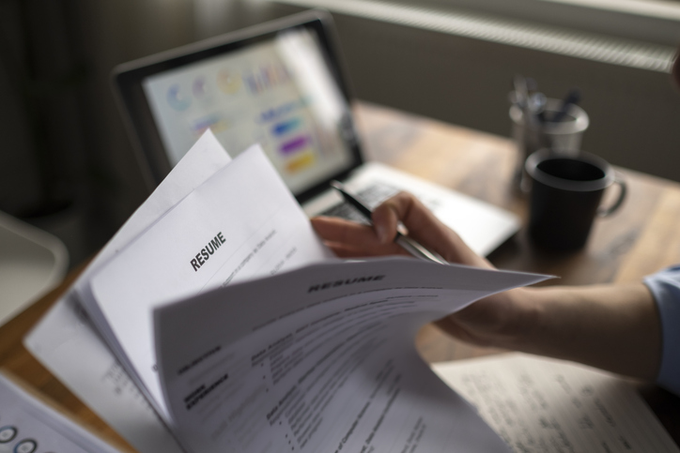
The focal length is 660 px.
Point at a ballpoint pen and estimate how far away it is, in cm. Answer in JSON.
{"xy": [399, 237], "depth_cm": 55.7}
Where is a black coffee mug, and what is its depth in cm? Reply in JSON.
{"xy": [567, 197], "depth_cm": 69.6}
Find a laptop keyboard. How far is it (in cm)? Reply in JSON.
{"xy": [365, 197], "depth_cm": 80.2}
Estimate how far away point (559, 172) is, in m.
0.750
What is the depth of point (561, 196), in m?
0.698
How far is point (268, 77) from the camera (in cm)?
78.4
